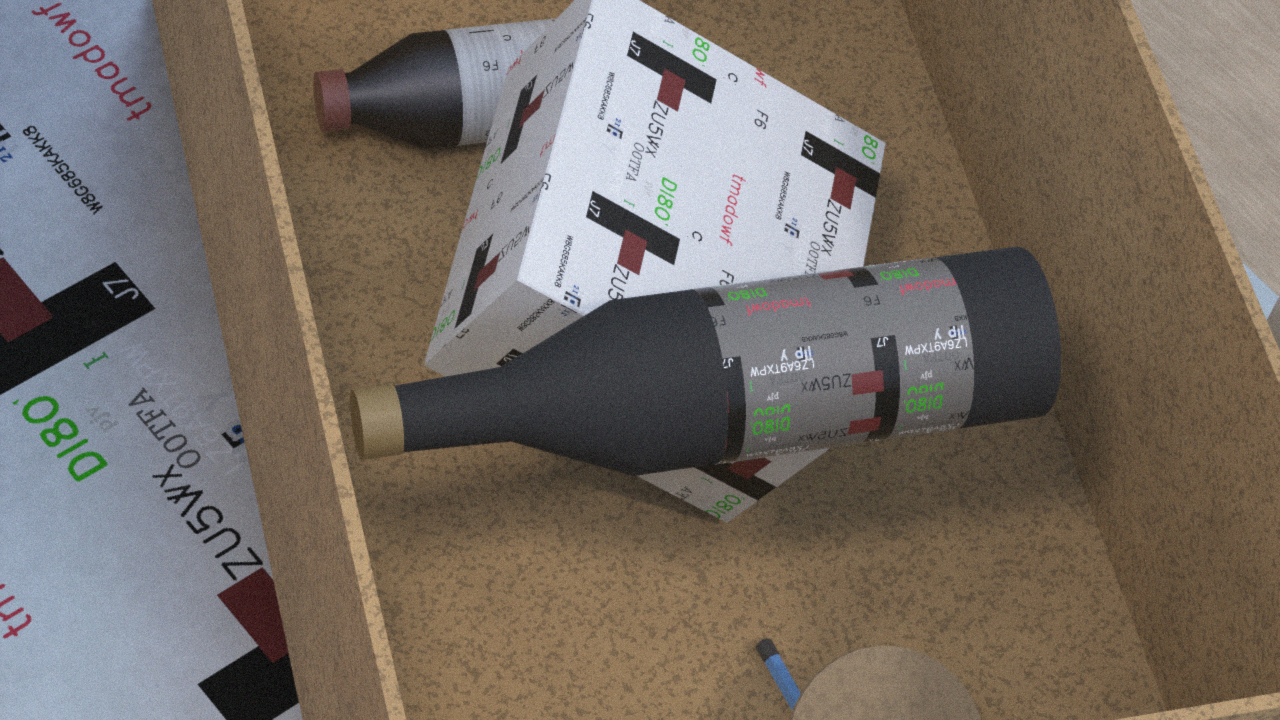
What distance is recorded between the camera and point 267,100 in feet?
5.181

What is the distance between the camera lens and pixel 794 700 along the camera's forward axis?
1.416 metres

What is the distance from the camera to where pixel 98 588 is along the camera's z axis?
4.633 ft

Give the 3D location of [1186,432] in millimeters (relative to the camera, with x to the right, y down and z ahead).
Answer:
(243, 32, 1388)

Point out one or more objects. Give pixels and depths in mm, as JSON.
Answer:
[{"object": "bottle", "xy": [753, 369], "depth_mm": 1309}]

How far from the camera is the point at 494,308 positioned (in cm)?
137.0

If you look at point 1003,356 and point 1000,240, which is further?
point 1000,240

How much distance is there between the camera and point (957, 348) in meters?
1.330

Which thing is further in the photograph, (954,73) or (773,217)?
(954,73)

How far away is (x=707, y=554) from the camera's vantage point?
146.3 cm

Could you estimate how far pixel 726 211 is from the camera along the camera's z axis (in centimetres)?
143.7

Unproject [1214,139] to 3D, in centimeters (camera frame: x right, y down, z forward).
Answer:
(53.0, -20.3, 287.8)

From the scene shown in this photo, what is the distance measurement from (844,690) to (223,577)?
0.943 feet

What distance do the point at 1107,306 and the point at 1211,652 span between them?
0.172 m

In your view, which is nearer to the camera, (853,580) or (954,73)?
(853,580)

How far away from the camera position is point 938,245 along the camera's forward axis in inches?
62.42

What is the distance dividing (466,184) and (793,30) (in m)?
0.209

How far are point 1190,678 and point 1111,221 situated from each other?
0.696 feet
